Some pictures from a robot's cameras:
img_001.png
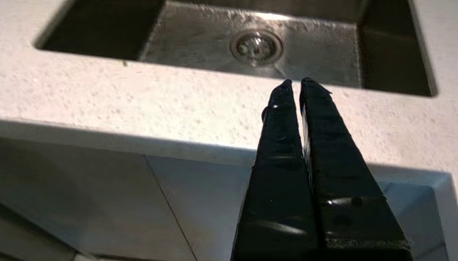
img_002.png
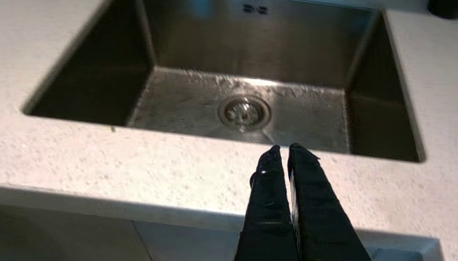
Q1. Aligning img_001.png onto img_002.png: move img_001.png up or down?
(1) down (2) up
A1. (1) down

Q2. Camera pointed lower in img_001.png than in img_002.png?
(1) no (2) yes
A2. (2) yes

